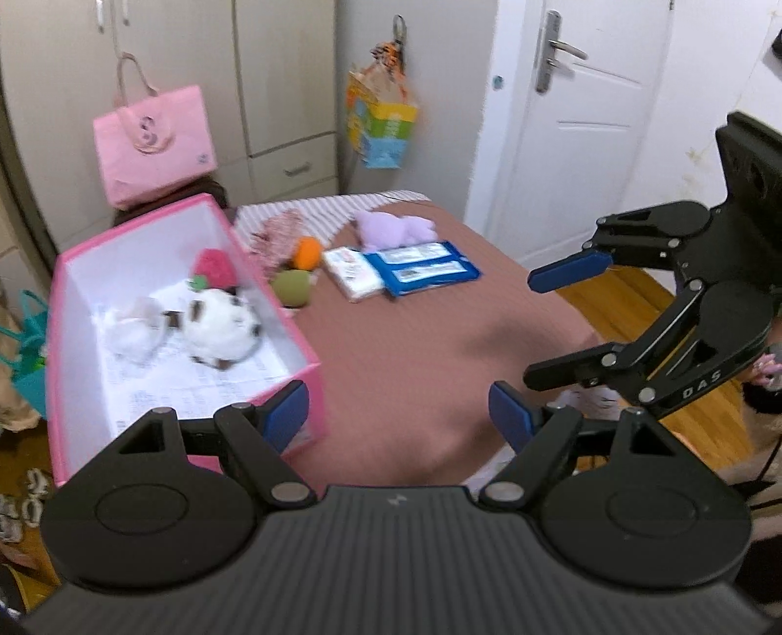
(1) Do you think the red strawberry plush at (215, 269) or the pink tote at (154, 147) is closer to the camera?
Solution: the red strawberry plush
(2) What's the camera depth reading for the lilac plush at (394, 228)? In centimeters, please.
Solution: 47.3 cm
